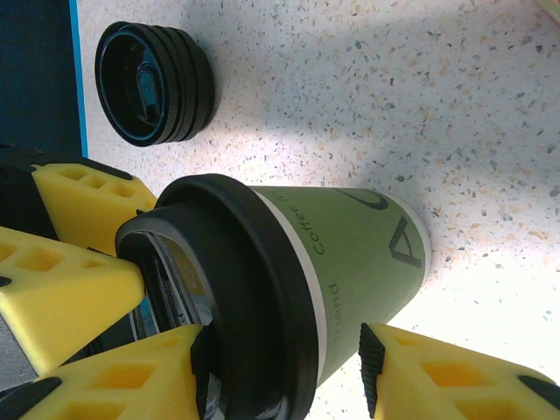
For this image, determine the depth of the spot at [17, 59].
about 54.3 centimeters
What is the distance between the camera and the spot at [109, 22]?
about 42.7 centimeters
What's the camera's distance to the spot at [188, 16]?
about 29.6 centimeters
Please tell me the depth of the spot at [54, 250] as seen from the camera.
about 10.8 centimeters
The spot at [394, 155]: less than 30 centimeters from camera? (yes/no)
yes
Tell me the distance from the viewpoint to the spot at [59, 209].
about 14.6 centimeters
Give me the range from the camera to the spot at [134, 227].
about 10.5 centimeters
